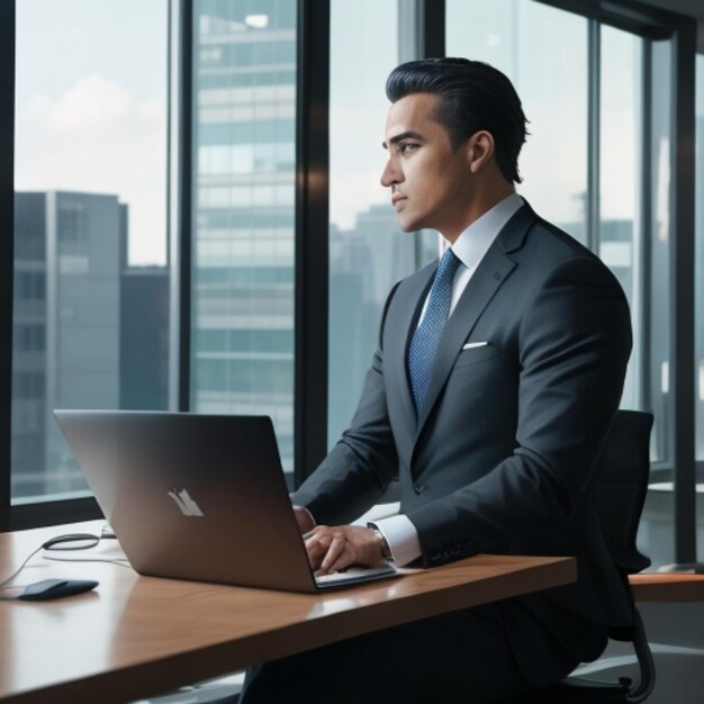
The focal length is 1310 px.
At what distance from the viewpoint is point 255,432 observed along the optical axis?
1.55 m

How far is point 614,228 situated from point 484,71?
388 cm

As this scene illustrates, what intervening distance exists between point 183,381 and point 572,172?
2457 millimetres

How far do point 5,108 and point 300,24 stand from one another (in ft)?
4.10

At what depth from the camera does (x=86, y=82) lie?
368cm

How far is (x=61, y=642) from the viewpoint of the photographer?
1.37 meters

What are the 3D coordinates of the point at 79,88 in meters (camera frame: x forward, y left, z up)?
(3.66, 0.76, 0.73)

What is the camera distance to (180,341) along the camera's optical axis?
13.0 feet

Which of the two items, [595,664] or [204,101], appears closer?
[595,664]

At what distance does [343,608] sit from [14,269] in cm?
221

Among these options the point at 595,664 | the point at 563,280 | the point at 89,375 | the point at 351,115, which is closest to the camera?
the point at 563,280

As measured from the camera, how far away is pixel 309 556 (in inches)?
68.0

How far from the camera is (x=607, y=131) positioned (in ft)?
19.4

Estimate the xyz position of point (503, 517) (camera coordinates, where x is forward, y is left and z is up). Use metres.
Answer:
(1.90, -0.22, -0.24)

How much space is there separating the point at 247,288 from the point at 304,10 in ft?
3.05

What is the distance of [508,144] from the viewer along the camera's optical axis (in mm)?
2287

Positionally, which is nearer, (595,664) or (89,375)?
(595,664)

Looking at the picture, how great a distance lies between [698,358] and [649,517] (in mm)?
925

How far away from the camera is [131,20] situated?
3.80m

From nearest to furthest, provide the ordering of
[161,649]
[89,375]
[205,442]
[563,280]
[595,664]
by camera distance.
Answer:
1. [161,649]
2. [205,442]
3. [563,280]
4. [595,664]
5. [89,375]

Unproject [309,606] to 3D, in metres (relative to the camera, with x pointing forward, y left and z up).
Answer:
(1.53, 0.05, -0.30)

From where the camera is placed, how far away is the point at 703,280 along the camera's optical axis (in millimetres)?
6535

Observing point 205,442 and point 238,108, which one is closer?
point 205,442
